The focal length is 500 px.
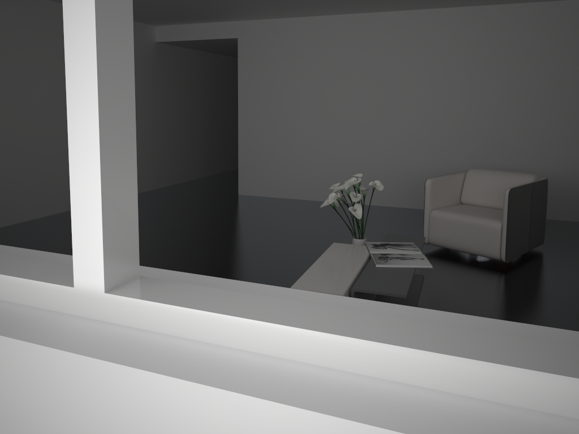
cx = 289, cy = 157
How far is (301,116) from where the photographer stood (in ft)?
22.5

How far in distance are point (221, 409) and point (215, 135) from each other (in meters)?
8.26

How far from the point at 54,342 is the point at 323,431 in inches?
26.4

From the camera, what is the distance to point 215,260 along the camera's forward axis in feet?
13.9

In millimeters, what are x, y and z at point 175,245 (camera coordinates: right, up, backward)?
(-1071, -826, -4656)

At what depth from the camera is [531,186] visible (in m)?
4.28

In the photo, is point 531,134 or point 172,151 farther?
point 172,151

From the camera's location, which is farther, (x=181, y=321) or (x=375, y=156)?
(x=375, y=156)

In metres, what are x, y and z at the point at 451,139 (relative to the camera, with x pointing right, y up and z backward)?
(2.00, 0.22, -6.16)

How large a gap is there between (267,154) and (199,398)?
5801mm

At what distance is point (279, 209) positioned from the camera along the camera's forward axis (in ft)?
20.7

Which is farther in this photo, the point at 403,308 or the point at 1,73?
the point at 1,73

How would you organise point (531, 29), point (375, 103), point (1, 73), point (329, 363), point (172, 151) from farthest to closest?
point (172, 151)
point (375, 103)
point (531, 29)
point (1, 73)
point (329, 363)

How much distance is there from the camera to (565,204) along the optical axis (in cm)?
576

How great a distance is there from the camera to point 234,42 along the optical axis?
297 inches

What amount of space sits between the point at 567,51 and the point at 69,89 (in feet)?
19.5

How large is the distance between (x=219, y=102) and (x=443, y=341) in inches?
351

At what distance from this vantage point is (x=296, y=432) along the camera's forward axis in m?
1.23

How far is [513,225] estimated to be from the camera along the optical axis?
159 inches

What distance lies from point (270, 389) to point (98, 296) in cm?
44

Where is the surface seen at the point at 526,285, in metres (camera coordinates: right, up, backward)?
(1.74, -0.95, -3.67)

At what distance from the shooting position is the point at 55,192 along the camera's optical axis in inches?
234

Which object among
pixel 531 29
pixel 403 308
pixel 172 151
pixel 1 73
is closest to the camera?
pixel 403 308
